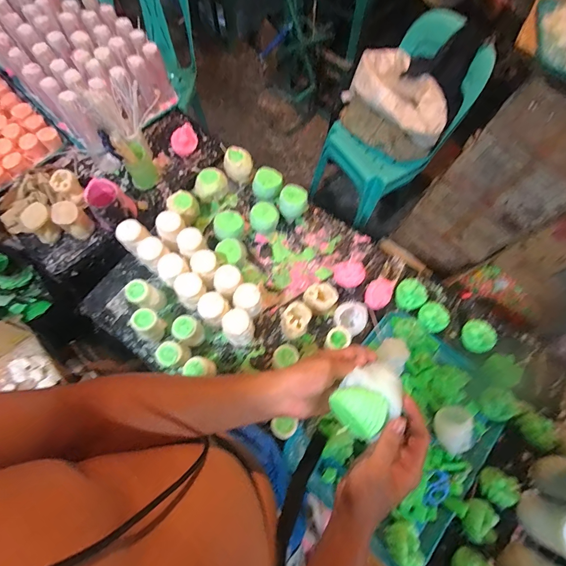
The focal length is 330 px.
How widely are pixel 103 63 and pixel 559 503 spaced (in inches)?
57.05

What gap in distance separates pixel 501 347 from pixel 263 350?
55.0 cm

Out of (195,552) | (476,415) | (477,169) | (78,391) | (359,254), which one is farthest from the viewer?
(477,169)

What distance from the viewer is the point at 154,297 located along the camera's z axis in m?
0.73

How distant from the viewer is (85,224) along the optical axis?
33.93 inches

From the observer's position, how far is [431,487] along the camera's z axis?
2.134ft

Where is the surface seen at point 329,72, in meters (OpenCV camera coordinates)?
(0.251, -1.117, 1.744)

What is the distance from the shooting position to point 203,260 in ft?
2.43

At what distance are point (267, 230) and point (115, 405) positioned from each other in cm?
58.2

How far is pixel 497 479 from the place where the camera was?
25.20 inches

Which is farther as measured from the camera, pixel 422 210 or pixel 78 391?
pixel 422 210

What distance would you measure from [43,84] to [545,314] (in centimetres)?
204.4

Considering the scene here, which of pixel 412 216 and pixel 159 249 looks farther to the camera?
pixel 412 216

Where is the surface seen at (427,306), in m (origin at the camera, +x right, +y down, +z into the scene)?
(0.346, 0.056, 0.774)

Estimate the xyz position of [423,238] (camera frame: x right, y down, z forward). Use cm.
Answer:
(62.7, -20.1, 145.0)

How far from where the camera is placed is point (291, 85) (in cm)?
194.9

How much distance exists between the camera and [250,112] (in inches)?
74.24

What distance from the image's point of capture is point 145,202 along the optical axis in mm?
915

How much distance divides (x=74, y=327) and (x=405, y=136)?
4.508 ft

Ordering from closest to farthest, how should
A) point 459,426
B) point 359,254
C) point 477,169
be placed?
point 459,426 < point 359,254 < point 477,169

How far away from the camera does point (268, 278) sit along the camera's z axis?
0.84m

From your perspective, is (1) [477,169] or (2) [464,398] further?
(1) [477,169]

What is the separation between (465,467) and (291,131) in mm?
1792
